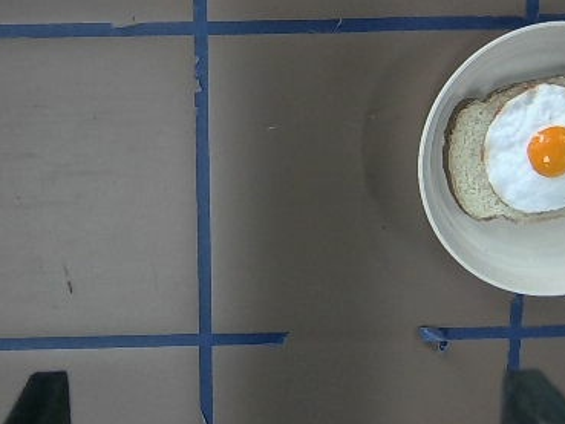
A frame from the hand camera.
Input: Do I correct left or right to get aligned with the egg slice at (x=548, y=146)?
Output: right
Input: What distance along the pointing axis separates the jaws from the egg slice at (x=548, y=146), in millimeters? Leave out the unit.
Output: 342
